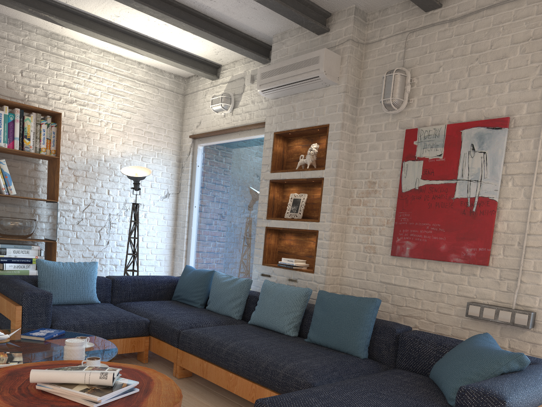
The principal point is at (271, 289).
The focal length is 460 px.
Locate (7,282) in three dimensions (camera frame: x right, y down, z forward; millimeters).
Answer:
(-2077, -58, 3632)

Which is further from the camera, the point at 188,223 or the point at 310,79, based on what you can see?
the point at 188,223

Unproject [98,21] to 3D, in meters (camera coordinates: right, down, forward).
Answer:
(-1.61, -2.50, 4.32)

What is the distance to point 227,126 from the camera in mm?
5144

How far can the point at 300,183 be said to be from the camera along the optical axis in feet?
14.1

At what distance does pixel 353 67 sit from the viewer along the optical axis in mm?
3732

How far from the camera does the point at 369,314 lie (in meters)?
3.11

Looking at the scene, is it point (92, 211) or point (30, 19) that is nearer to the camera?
point (30, 19)

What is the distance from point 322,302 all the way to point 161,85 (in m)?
3.76

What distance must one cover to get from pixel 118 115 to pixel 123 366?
153 inches

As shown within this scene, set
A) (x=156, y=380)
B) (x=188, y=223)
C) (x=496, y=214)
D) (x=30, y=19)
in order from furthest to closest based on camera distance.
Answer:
(x=188, y=223) > (x=30, y=19) > (x=496, y=214) > (x=156, y=380)

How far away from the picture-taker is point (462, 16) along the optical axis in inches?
125

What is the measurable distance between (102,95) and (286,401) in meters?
4.43

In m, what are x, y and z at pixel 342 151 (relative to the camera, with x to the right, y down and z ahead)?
(0.59, -1.13, 3.79)

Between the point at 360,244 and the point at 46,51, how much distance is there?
3753 mm

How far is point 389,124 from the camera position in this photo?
3.61 m

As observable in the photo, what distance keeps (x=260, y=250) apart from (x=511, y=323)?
2.35 m

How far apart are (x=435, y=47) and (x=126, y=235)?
383 centimetres

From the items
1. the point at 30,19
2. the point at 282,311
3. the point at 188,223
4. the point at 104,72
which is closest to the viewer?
the point at 282,311

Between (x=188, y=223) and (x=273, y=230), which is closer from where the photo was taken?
(x=273, y=230)

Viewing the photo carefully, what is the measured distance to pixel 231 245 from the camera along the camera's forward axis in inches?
208

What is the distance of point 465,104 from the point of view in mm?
3168

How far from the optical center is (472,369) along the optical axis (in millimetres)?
2301
